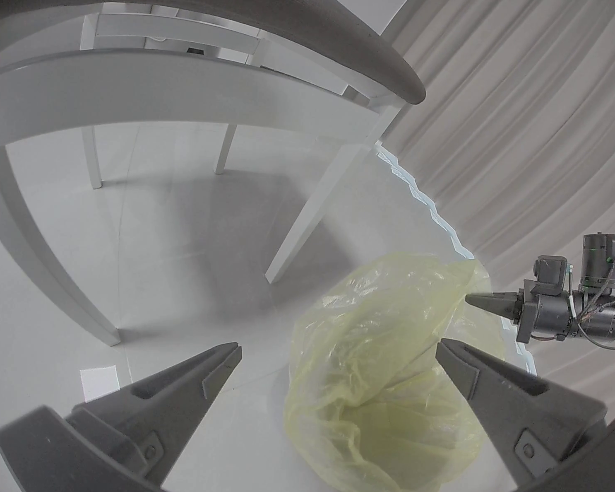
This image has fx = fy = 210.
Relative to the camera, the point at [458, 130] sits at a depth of 105.3cm.
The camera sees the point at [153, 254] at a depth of 39.6cm.
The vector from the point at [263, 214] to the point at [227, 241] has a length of 14.3cm.
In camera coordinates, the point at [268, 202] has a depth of 63.0cm.
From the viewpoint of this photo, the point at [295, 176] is 77.3cm away.
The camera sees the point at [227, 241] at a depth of 49.4cm.
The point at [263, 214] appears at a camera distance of 59.4cm.
